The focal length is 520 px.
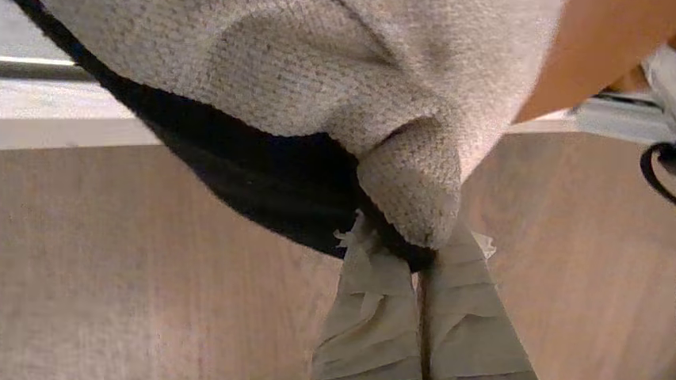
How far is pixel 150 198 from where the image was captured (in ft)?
1.148

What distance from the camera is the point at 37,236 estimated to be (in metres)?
0.307

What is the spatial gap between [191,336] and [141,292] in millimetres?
60

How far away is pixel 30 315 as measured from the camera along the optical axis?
0.312 meters

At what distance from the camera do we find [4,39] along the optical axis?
0.720ft

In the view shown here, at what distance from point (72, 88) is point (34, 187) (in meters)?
0.093

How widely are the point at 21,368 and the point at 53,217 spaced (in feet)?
0.318

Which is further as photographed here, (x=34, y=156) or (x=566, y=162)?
(x=566, y=162)

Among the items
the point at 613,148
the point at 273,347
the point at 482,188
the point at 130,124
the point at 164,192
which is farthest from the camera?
the point at 613,148

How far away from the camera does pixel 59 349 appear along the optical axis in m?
0.327

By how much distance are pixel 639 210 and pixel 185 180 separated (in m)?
1.143

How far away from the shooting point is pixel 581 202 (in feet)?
2.954

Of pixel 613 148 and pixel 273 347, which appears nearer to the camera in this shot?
pixel 273 347

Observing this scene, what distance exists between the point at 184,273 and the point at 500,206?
0.460m

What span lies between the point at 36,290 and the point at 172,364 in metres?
0.118

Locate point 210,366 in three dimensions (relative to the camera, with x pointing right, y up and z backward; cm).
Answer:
(-10.4, -14.5, -41.2)

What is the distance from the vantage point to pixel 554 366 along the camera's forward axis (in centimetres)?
103.6

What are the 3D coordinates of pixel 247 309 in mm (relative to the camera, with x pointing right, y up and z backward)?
(-75, -100, -428)

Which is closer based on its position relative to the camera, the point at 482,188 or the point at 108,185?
the point at 108,185

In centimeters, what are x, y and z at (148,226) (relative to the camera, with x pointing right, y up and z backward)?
(-12.8, -2.6, -35.3)

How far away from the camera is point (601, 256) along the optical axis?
1059mm

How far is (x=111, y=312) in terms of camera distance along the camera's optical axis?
347mm

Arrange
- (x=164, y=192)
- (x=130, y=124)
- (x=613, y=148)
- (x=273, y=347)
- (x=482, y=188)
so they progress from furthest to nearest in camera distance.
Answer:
(x=613, y=148) > (x=482, y=188) > (x=273, y=347) > (x=164, y=192) > (x=130, y=124)
